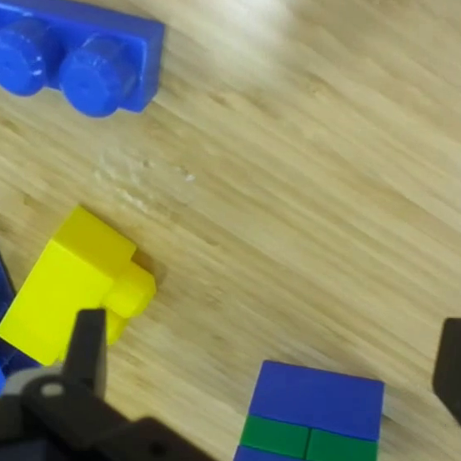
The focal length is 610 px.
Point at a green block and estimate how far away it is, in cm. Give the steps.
Pixel: (278, 438)
Opposite edges: (243, 429), (307, 444)
Size in the image = sqrt((307 - 243)^2 + (444 - 429)^2) = 66 px
Actual size: about 3.1 cm
Distance = focal length * actual size / size in the image = 610 * 3.1 / 66 = 28.7 cm
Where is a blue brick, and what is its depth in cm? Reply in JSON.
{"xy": [67, 46], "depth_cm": 24.6}
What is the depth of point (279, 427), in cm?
30.2
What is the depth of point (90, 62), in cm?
22.9
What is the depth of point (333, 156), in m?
0.254
